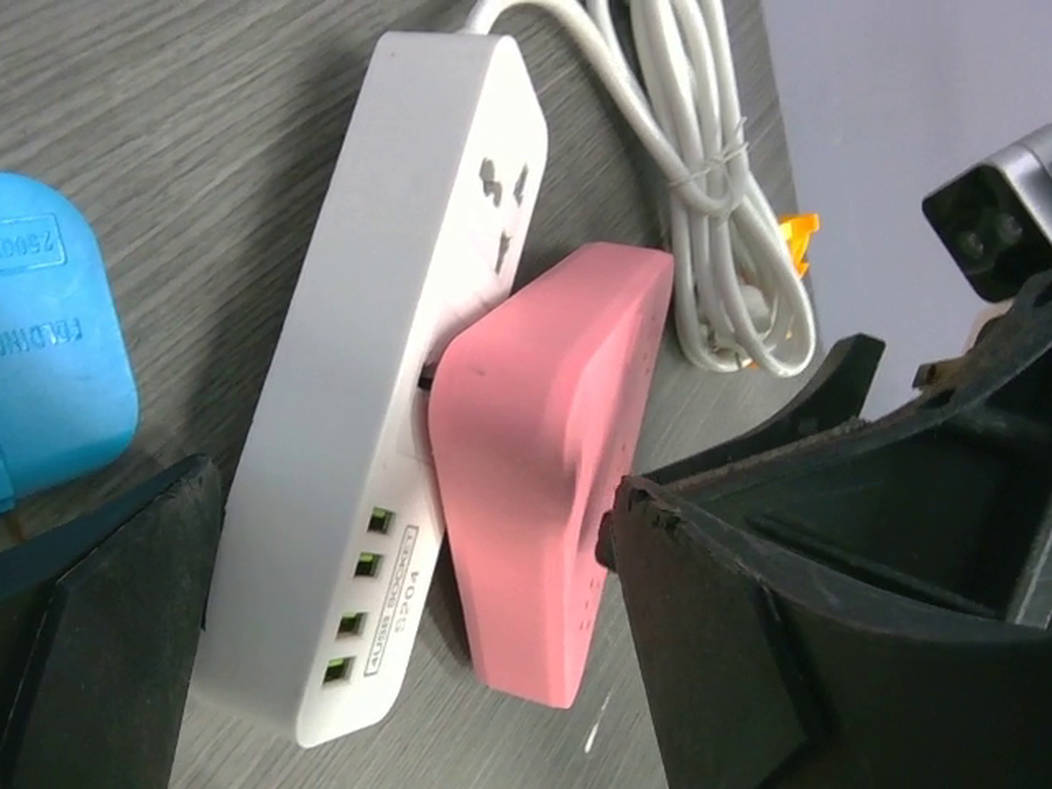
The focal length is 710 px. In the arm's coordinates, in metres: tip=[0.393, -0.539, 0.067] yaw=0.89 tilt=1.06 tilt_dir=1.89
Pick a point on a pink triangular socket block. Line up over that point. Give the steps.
Pink triangular socket block: pixel (539, 390)
Where the gripper would land: (403, 480)
Offset right in the picture ~ 0.017 m
Offset up in the picture ~ 0.020 m
Picture right, in the arm's axes = (cos(yaw), sin(yaw)) = (cos(0.89), sin(0.89)) = (0.629, 0.777)
Picture up, in the arm's axes = (-sin(yaw), cos(yaw)) = (-0.777, 0.629)
Move = offset right * picture right + offset up * picture up = 0.017 * (0.629, 0.777) + 0.020 * (-0.777, 0.629) = (-0.005, 0.026) m
New position = tip + move = (0.393, -0.539) + (-0.005, 0.026) = (0.388, -0.513) m
Distance to move = sqrt((-0.005)**2 + 0.026**2) = 0.026 m
Lined up to begin with (within 0.02 m)? 0.026 >= 0.02, so no
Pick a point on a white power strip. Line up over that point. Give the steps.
White power strip: pixel (336, 530)
Where the gripper would land: (403, 480)
Offset right in the picture ~ -0.017 m
Offset up in the picture ~ -0.008 m
Picture right, in the arm's axes = (cos(yaw), sin(yaw)) = (cos(0.89), sin(0.89)) = (0.629, 0.777)
Picture up, in the arm's axes = (-sin(yaw), cos(yaw)) = (-0.777, 0.629)
Move = offset right * picture right + offset up * picture up = -0.017 * (0.629, 0.777) + (-0.008) * (-0.777, 0.629) = (-0.004, -0.018) m
New position = tip + move = (0.393, -0.539) + (-0.004, -0.018) = (0.389, -0.557) m
Distance to move = sqrt((-0.004)**2 + (-0.018)**2) = 0.018 m
Lined up to begin with (within 0.02 m)? 0.018 < 0.02, so yes
